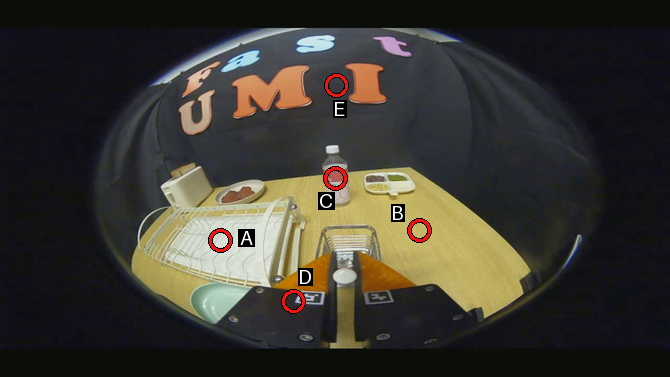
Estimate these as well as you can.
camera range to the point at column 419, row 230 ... 13.6 in
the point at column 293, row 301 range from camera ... 2.6 in
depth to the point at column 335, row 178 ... 15.9 in
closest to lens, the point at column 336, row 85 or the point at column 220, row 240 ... The point at column 220, row 240
